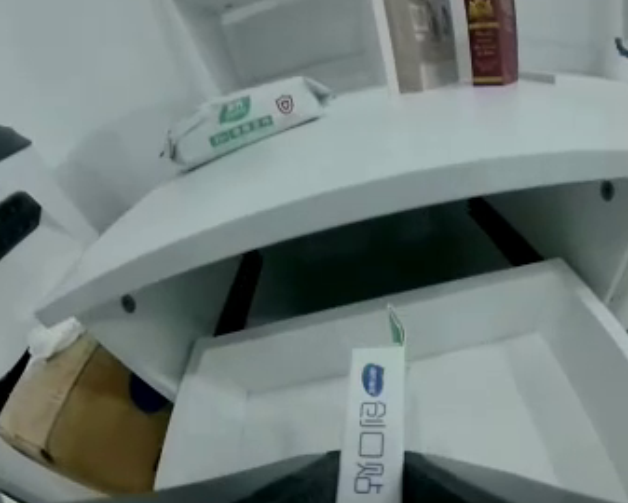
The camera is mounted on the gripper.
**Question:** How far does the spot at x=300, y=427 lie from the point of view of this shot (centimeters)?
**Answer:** around 20.6 centimeters

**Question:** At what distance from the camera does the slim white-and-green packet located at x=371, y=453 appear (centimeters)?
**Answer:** around 8.5 centimeters

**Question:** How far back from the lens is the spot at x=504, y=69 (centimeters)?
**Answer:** around 33.5 centimeters

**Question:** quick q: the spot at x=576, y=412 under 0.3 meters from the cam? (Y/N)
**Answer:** Y

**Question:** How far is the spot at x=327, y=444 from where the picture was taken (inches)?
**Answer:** around 7.3 inches

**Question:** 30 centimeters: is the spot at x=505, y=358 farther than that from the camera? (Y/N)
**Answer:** N

